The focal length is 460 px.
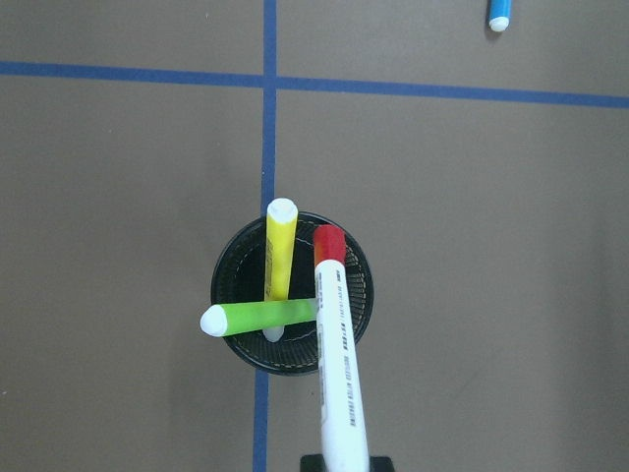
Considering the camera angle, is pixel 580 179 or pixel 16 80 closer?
pixel 16 80

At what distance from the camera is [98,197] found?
33.8cm

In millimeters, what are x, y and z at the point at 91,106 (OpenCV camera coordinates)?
(-167, -99, 343)

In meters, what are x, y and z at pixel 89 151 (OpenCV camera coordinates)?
(-0.167, -0.064, 0.340)

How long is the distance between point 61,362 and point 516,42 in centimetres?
43.7

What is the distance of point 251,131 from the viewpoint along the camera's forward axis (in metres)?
0.354

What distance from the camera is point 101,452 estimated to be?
32.6cm

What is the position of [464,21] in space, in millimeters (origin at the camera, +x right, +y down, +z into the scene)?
(125, -181, 379)

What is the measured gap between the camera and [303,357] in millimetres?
270

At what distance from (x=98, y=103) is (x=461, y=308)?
0.321m

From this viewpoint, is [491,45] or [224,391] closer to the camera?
[224,391]

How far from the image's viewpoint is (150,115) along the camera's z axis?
1.137 ft

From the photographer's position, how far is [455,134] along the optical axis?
1.221 ft

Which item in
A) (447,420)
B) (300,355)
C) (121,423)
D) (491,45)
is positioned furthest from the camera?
(491,45)

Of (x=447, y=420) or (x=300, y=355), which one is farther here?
(x=447, y=420)

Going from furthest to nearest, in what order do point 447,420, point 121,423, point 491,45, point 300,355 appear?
point 491,45 → point 447,420 → point 121,423 → point 300,355

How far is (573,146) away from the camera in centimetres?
38.3

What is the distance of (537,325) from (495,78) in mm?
206

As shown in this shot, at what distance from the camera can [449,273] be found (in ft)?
1.192

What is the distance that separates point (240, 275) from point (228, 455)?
148 millimetres

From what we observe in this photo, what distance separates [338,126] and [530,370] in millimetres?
248

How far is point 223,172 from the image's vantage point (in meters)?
0.350

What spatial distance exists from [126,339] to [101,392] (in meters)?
0.041
